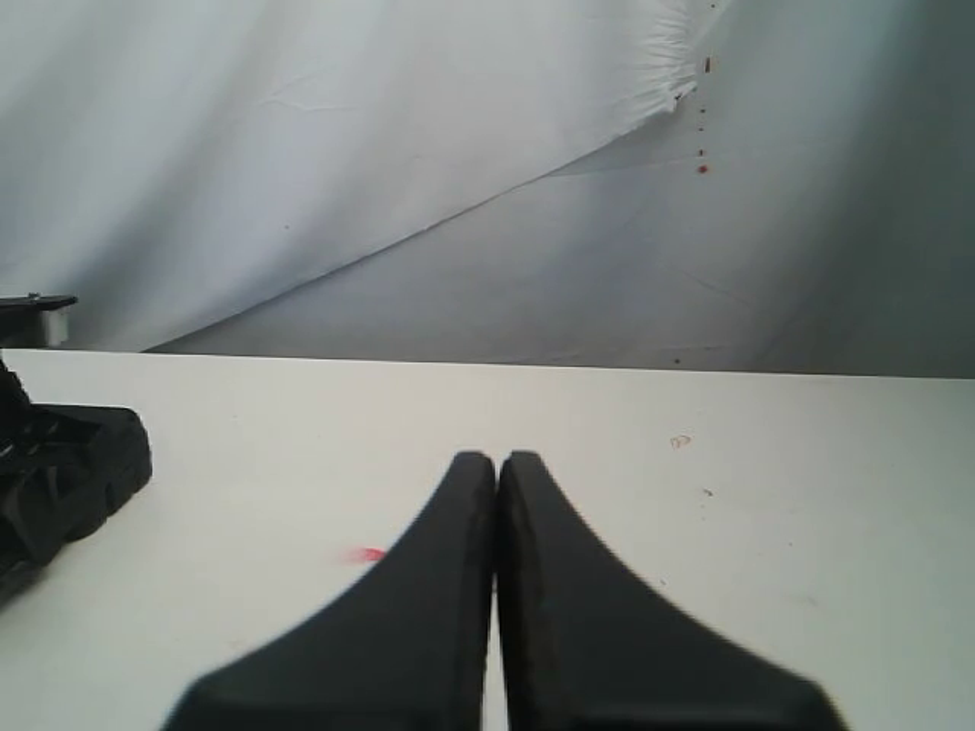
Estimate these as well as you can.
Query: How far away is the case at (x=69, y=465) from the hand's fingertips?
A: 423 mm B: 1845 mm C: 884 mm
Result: A
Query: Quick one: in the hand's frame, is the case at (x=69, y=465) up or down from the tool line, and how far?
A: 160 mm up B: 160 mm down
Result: B
